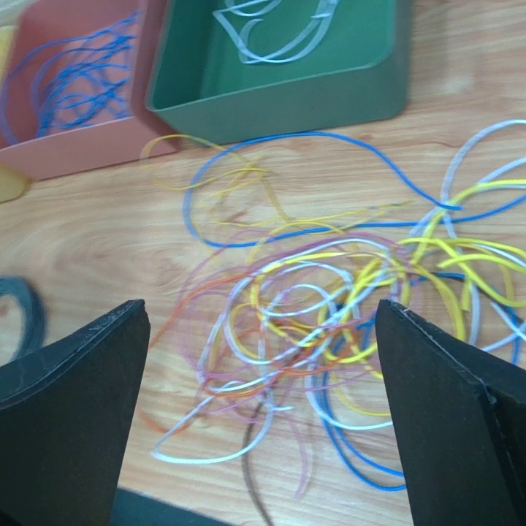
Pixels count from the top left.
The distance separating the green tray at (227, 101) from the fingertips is 8.5 inches.
